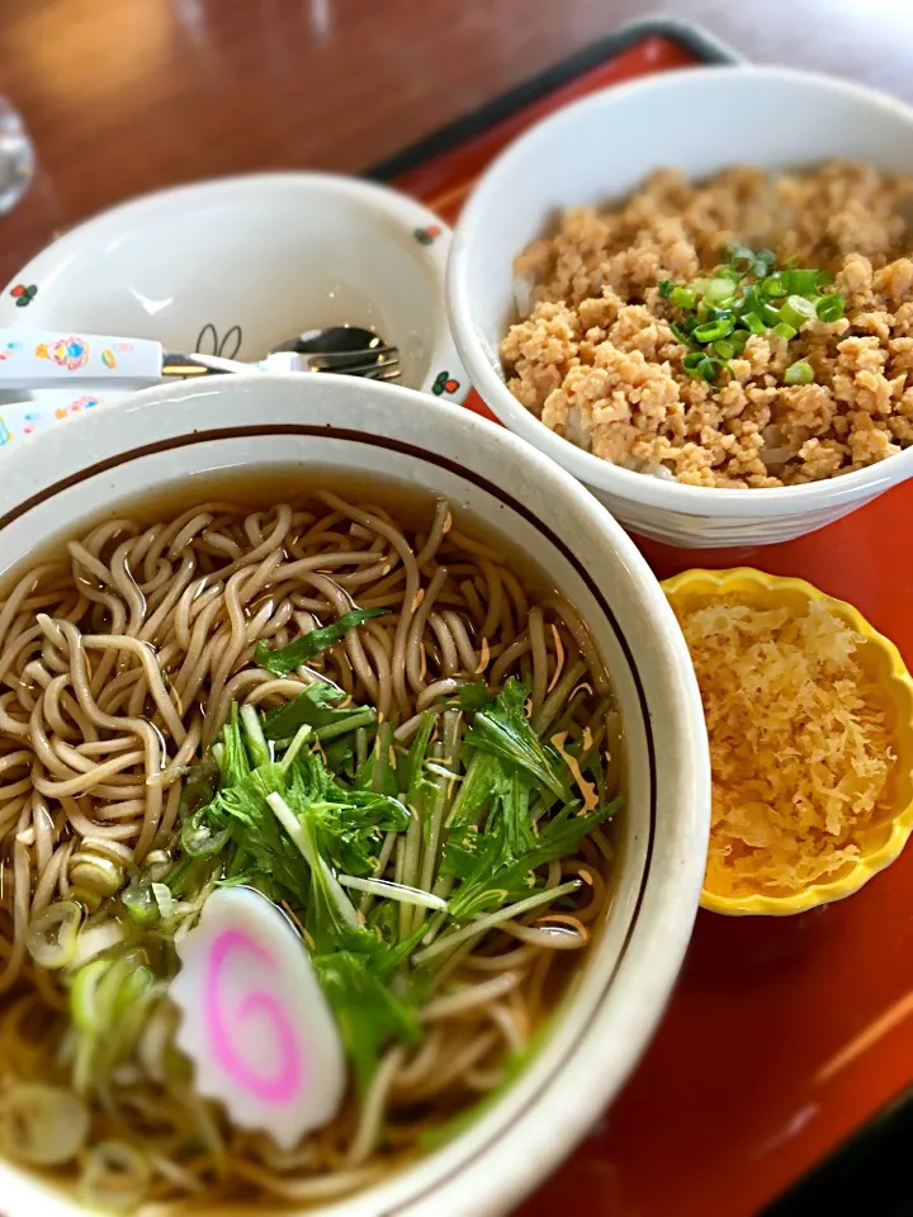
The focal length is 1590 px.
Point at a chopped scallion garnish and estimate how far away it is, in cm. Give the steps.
Position in the image: (747, 309)
Opposite edges: (670, 327), (837, 292)
Apparent span = sqrt((837 - 670)^2 + (327 - 292)^2) = 171 px
Real span: about 4.6 cm
Depth = focal length * real span / apparent span = 1590 * 4.6 / 171 = 42.8 cm
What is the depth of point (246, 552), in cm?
39.9
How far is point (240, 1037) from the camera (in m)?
0.328
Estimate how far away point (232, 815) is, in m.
0.348
